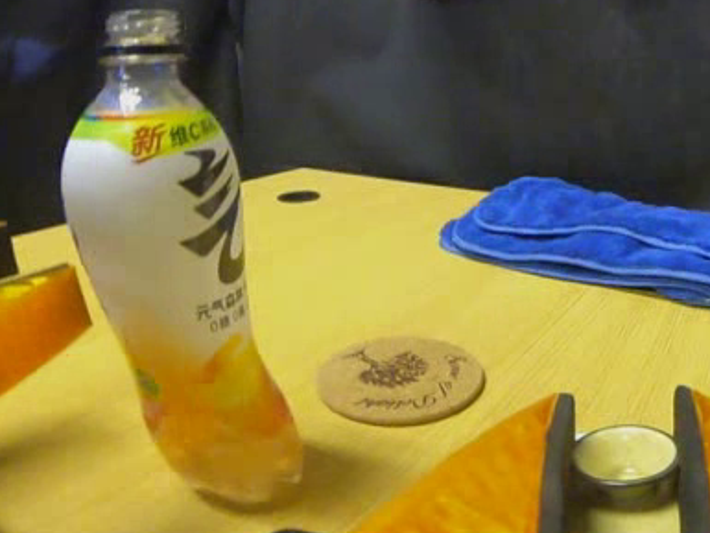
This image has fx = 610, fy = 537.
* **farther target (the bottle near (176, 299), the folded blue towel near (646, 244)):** folded blue towel
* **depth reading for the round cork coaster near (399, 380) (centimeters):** 31
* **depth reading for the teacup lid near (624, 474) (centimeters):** 12
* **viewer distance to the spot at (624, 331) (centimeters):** 34
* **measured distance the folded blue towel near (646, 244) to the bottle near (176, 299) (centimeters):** 36
